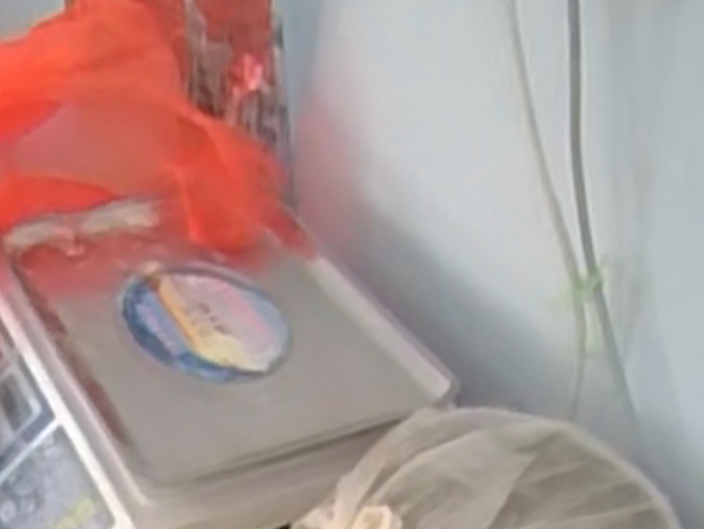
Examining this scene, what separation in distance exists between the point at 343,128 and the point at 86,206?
240 millimetres

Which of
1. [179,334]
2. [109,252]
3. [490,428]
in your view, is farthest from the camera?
[109,252]

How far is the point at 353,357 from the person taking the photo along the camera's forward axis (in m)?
0.903

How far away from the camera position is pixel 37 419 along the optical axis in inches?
34.98

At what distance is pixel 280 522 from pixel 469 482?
141 millimetres

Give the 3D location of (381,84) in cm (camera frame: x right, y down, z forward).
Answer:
(2.5, -15.0, 109.2)

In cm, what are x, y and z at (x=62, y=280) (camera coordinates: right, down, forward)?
(-22.6, 1.2, 100.2)

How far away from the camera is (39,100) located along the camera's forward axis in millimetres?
1054

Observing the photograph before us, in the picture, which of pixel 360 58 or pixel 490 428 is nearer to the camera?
pixel 490 428

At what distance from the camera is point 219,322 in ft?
3.061

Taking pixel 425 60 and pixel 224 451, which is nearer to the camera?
pixel 224 451

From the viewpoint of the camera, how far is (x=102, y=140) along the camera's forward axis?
106.0 cm

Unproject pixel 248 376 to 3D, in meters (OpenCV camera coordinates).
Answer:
(-0.072, 0.078, 0.893)

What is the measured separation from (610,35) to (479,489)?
0.943 ft

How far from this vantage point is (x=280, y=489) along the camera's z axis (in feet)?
2.716

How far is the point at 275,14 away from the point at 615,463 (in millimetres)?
502

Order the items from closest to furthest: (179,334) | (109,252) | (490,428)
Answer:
(490,428) < (179,334) < (109,252)

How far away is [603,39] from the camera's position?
0.804m

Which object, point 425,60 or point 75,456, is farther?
point 425,60

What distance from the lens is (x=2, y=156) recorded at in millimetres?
1068

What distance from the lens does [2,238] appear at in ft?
3.263

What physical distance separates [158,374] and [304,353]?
0.341 feet

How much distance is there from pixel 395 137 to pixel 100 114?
0.796ft
